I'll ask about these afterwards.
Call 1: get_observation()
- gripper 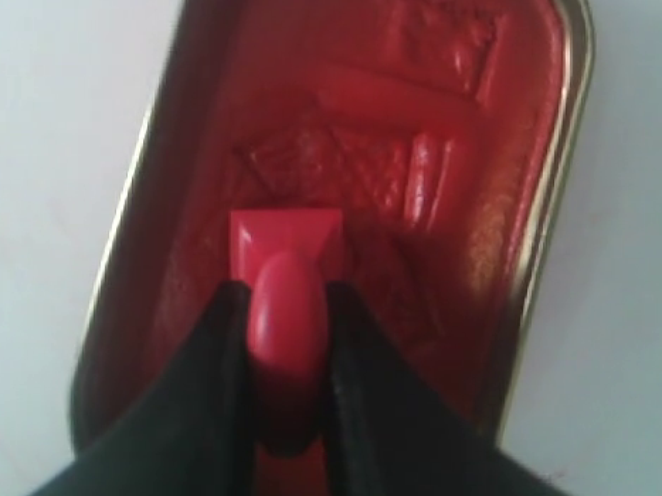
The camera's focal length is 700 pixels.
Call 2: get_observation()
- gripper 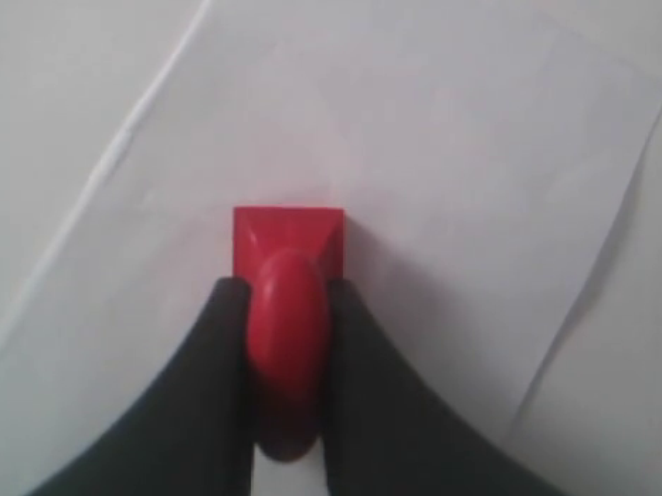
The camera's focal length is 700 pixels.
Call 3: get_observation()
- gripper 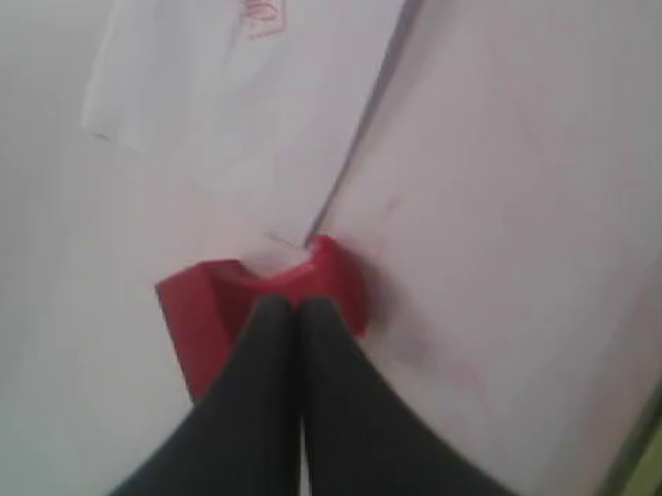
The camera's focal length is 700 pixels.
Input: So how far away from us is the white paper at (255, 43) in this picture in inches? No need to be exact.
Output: 8
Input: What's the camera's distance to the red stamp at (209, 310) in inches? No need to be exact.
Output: 7
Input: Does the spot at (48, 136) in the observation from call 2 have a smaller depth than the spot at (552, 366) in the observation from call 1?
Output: Yes
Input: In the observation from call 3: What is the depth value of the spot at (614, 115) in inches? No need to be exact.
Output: 7
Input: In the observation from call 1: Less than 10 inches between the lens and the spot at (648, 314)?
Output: Yes
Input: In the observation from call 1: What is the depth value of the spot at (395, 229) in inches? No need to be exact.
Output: 6
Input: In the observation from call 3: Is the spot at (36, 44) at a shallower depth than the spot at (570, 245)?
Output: No
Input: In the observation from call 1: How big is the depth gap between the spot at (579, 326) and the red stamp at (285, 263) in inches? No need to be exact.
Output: 3
